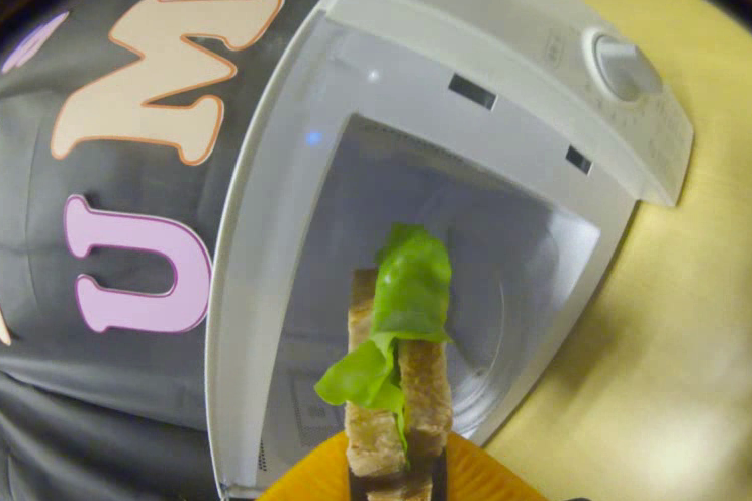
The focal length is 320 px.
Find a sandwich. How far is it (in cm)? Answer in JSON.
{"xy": [384, 381], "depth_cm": 10.3}
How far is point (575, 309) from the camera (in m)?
0.218
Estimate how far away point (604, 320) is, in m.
0.213
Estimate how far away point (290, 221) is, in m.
0.107
